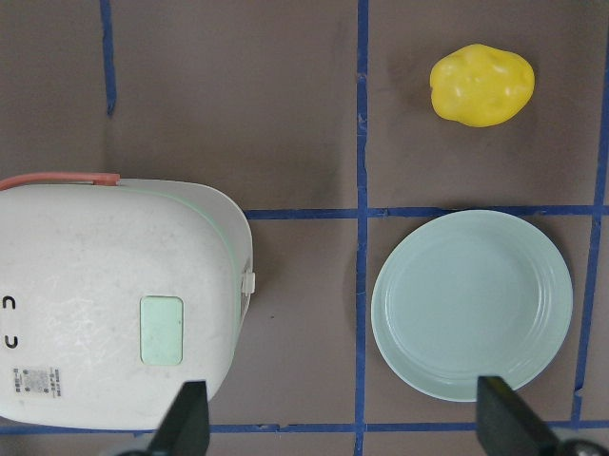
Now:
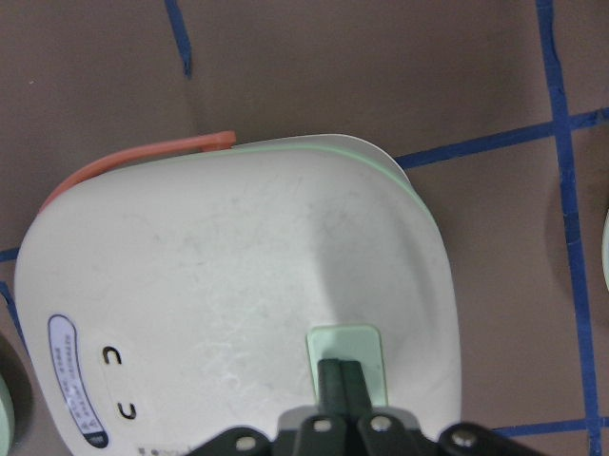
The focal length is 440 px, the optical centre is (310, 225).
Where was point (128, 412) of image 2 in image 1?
[12, 342]
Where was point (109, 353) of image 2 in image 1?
[7, 301]
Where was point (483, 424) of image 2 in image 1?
[283, 419]
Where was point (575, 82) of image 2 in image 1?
[374, 187]
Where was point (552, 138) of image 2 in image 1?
[356, 219]
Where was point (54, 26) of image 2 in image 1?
[9, 51]
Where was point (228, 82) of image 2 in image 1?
[140, 128]
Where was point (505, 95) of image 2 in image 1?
[330, 185]
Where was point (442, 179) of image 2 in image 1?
[281, 232]
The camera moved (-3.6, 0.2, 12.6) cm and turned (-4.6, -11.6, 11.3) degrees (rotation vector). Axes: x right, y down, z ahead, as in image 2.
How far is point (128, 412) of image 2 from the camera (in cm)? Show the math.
Match in image 1: (12, 342)
Lens distortion: small
Without the rotation = (12, 342) rotated by (4.6, 11.6, -11.3) degrees = (153, 337)
Disparity in y = 337 − 412 = -75 px
Pixels from centre = 337 − 225 = 112 px
Depth = (focal length × move down − pixels from centre × move ahead) / disparity = (440 × 0.2 − 112 × 12.6) / (-75) = (88 − 1411.2) / (-75) = -1323.2 / (-75) = 17.6 cm
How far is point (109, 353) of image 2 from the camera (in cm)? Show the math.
Match in image 1: (7, 301)
Lens distortion: small
Without the rotation = (7, 301) rotated by (4.6, 11.6, -11.3) degrees = (141, 302)
Disparity in y = 302 − 353 = -51 px
Pixels from centre = 302 − 225 = 77 px
Depth = (focal length × move down − pixels from centre × move ahead) / disparity = (440 × 0.2 − 77 × 12.6) / (-51) = (88 − 970.2) / (-51) = -882.2 / (-51) = 17.3 cm
